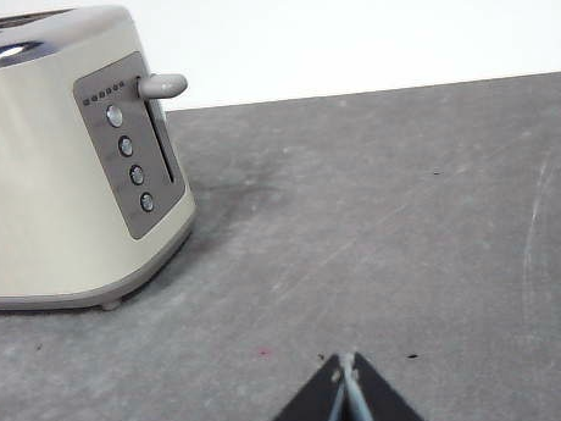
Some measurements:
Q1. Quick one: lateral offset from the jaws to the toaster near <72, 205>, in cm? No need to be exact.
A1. 17 cm left, approximately.

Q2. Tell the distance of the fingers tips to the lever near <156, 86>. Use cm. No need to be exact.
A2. About 32 cm.

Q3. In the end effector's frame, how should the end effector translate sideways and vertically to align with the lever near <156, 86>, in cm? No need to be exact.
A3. The gripper should go 13 cm left and 5 cm up.

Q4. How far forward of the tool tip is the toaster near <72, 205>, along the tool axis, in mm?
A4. Roughly 227 mm.

